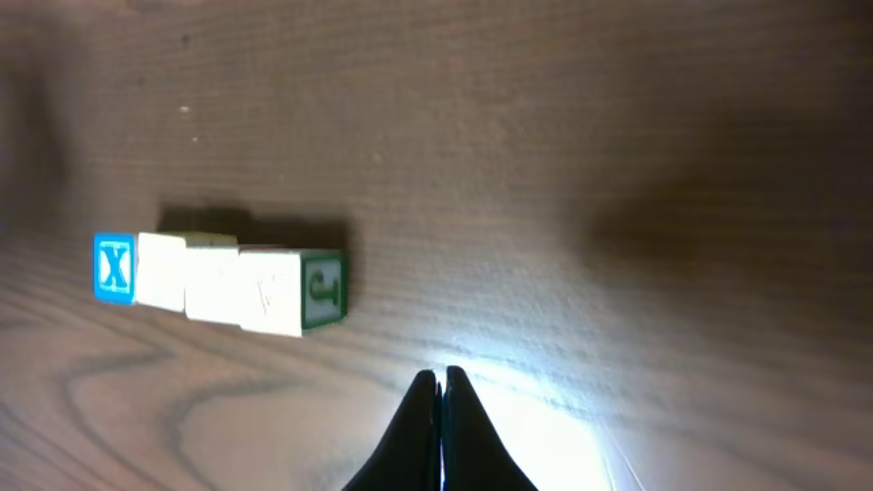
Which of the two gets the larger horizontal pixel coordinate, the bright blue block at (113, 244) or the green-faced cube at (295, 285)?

the green-faced cube

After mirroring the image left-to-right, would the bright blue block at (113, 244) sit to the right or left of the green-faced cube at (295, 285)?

right

